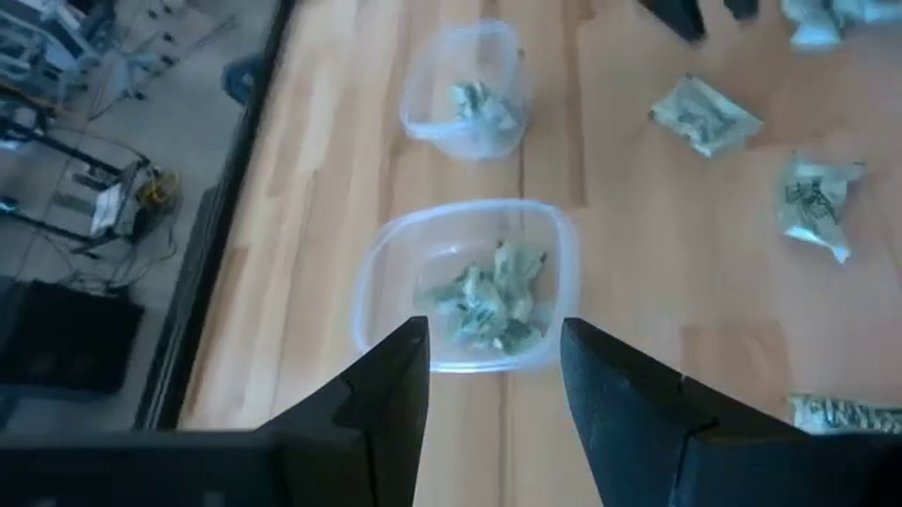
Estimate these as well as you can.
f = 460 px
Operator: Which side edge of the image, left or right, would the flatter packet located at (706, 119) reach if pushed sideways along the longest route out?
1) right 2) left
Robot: 2
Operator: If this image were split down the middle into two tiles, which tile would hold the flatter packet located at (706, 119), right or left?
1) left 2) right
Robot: 2
